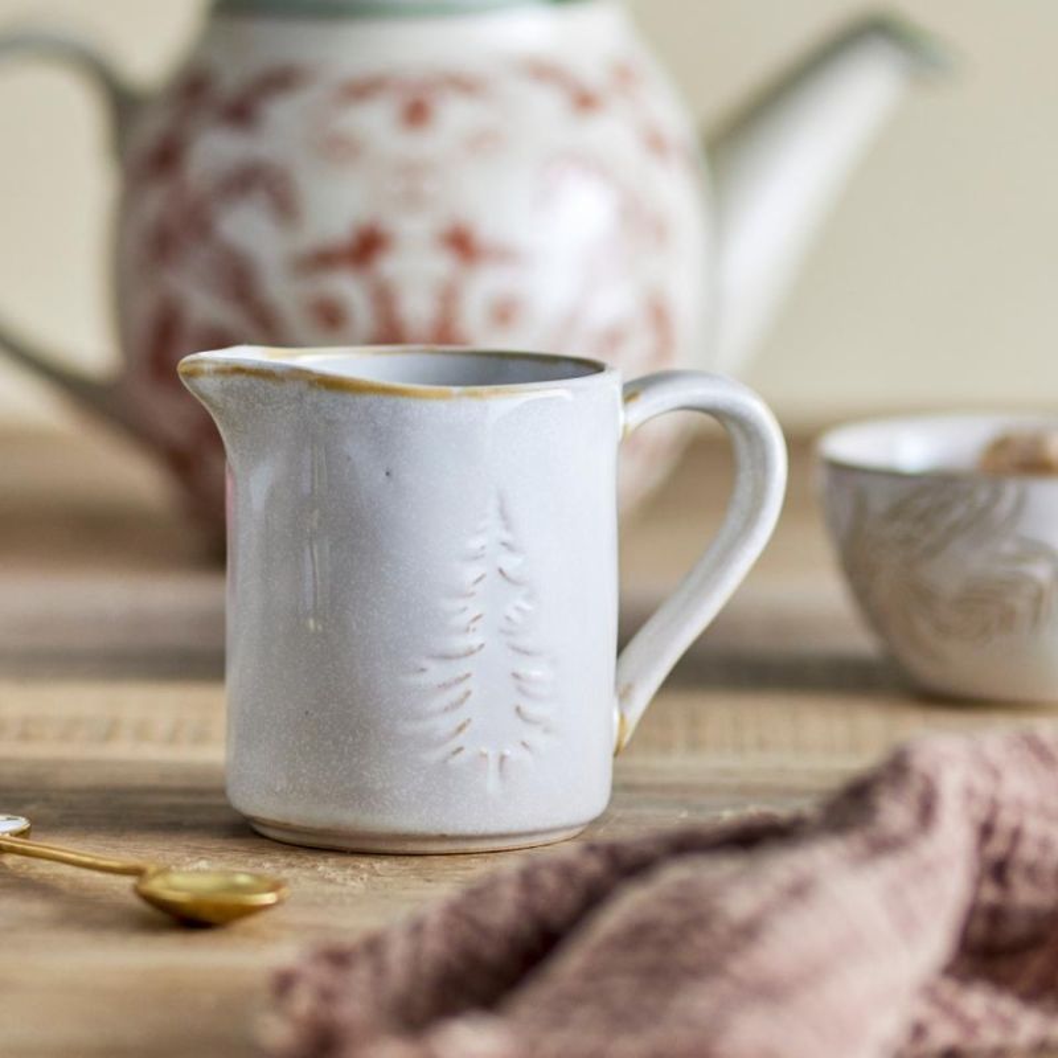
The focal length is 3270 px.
Find the distance between the embossed fir tree and the camera. Roughly 0.619 meters
Check whether the distance from the camera to the spoon bowl near (209, 894) exceeds 0.4 meters. Yes
In this picture, how far from the camera is the jug rim near (407, 389)? Roughly 0.611 meters
Give the depth of the white ceramic jug near (450, 585) relative to the camera. Roughly 0.616 meters
What depth does the camera see the jug handle near (725, 544) at? Roughly 0.651 meters
